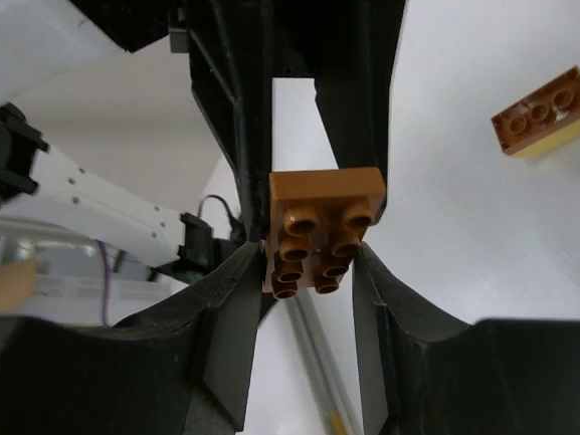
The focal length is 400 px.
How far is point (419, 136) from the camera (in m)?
0.394
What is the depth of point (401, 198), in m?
0.396
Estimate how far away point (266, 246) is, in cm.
12.7
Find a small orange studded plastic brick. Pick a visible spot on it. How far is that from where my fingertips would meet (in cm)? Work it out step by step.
Where the fingertips would meet: pixel (308, 248), depth ≈ 14.9 cm
Small orange studded plastic brick: pixel (322, 210), depth ≈ 11.0 cm
Forward = object depth − fingertip depth = 11.0 − 14.9 = -3.9 cm
Right of the fingertips ≈ 0.5 cm
Down from the fingertips ≈ -1.6 cm
Total distance = √(forward² + right² + down²) = √((-3.9)² + 0.5² + (-1.6)²) = 4.2 cm
